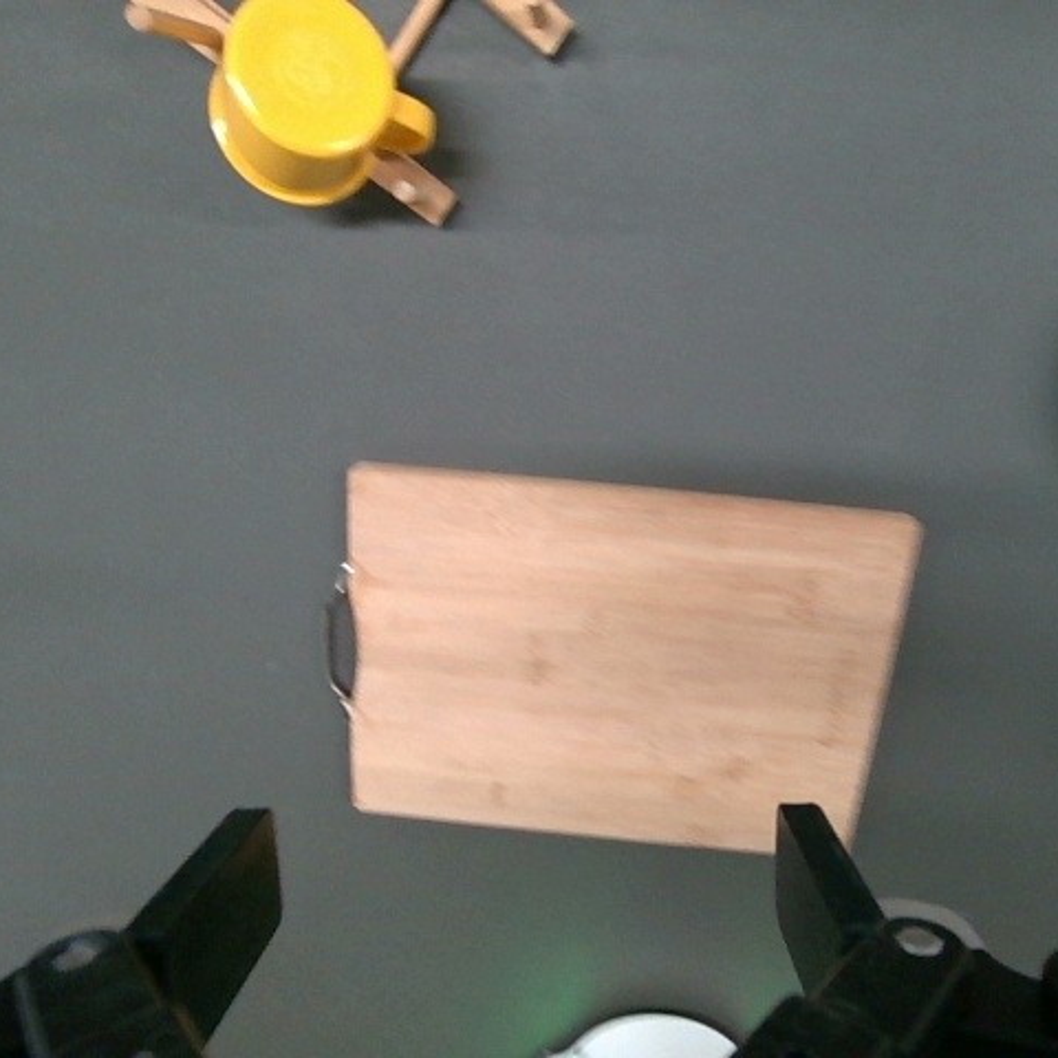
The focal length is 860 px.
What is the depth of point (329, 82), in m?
0.35
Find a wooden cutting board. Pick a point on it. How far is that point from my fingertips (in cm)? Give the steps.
Where the fingertips would meet: at (530, 861), depth ≈ 16.4 cm
Wooden cutting board: at (622, 657), depth ≈ 52.4 cm
Forward = object depth − fingertip depth = 52.4 − 16.4 = 36.0 cm
Right of the fingertips ≈ 3.4 cm
Down from the fingertips ≈ 1.1 cm
Straight-line distance = √(forward² + right² + down²) = √(36.0² + 3.4² + 1.1²) = 36.2 cm
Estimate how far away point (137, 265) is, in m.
0.47
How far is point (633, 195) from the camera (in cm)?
45.2
